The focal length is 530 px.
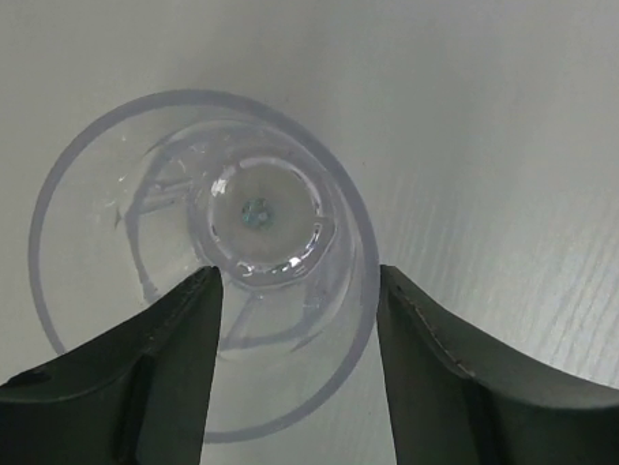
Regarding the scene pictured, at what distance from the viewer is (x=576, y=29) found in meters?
0.186

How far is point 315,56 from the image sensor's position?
0.645ft

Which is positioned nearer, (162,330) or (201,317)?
(162,330)

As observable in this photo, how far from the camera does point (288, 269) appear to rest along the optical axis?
0.686ft

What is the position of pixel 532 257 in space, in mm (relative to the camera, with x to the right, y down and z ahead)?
(83, 9, 201)

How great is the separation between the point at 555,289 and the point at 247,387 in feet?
0.416

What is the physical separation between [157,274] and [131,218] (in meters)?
0.025

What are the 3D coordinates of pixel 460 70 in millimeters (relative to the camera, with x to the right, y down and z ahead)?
(55, -59, 192)

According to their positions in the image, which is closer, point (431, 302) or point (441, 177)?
point (431, 302)

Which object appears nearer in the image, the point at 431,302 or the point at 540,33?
the point at 431,302

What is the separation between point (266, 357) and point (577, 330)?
12.0cm

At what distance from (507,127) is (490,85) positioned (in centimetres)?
1.7

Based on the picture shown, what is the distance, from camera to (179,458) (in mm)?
102

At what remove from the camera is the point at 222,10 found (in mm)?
197

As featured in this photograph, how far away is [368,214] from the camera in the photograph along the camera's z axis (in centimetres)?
20.4

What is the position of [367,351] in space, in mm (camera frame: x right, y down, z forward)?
(23, 47, 214)

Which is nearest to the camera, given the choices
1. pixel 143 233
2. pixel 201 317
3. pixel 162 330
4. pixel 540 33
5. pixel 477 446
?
pixel 477 446

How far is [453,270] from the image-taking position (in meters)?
0.205

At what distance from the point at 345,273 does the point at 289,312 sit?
2.8 cm

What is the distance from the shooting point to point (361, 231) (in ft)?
0.673

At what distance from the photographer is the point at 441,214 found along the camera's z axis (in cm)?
20.2

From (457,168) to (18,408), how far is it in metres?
0.177

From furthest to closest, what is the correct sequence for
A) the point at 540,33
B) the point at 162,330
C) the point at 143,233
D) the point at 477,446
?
the point at 143,233 → the point at 540,33 → the point at 162,330 → the point at 477,446
